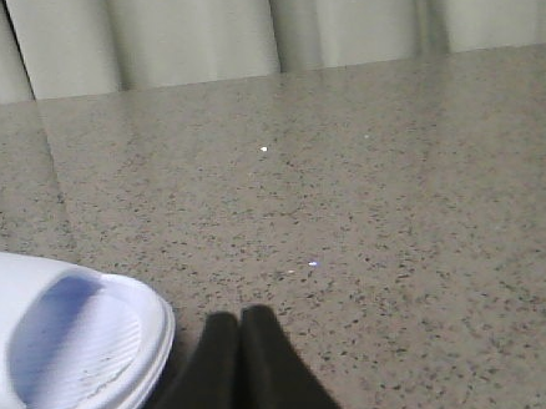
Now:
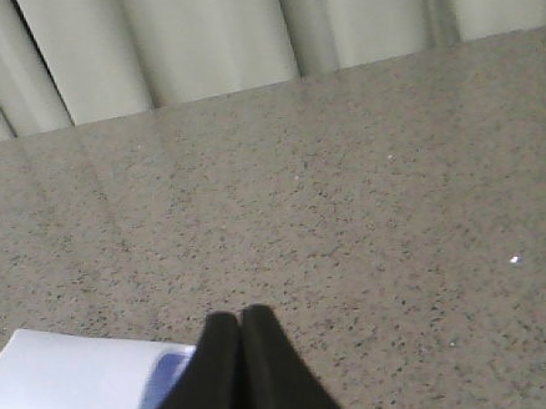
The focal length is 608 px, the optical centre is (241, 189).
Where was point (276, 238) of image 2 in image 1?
[231, 198]
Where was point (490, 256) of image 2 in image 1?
[471, 222]
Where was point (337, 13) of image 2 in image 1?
[325, 9]
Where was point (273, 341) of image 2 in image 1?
on the gripper
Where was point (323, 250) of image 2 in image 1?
[283, 210]
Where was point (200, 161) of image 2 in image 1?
[161, 133]
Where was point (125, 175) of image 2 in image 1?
[78, 140]
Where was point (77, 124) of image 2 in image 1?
[39, 98]
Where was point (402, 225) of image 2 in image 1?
[373, 191]
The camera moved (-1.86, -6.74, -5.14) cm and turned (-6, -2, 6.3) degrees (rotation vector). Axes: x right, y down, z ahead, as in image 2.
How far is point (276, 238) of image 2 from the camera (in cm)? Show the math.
Same point in image 1: (231, 198)
Lens distortion: small
With the camera's turn undone = (231, 198) rotated by (6, 2, -6.3) degrees = (250, 134)
Disparity in y = 134 - 238 = -104 px
Pixels from centre = 134 - 189 = -55 px
Depth = (focal length × move down - pixels from centre × move ahead) / disparity = (608 × (-6.74) - (-55) × (-5.14)) / (-104) = (-4097.92 - 282.7) / (-104) = -4380.62 / (-104) = 42.1 cm
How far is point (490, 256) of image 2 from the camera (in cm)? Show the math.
Same point in image 1: (471, 222)
Lens distortion: small
With the camera's turn undone = (471, 222) rotated by (6, 2, -6.3) degrees = (495, 131)
Disparity in y = 131 - 256 = -125 px
Pixels from centre = 131 - 189 = -58 px
Depth = (focal length × move down - pixels from centre × move ahead) / disparity = (608 × (-6.74) - (-58) × (-5.14)) / (-125) = (-4097.92 - 298.12) / (-125) = -4396.04 / (-125) = 35.2 cm
